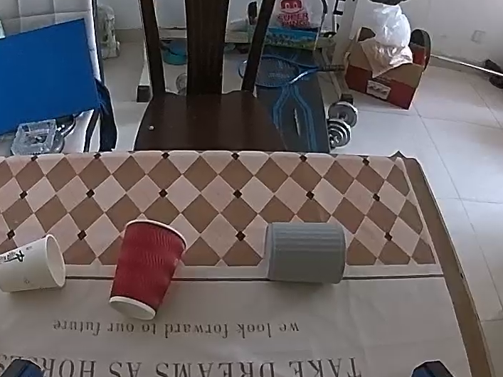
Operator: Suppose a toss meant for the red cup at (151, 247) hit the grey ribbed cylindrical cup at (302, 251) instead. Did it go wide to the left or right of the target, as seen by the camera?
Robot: right
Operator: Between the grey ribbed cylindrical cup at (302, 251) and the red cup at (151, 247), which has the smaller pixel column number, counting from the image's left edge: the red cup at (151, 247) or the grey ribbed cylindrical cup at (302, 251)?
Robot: the red cup
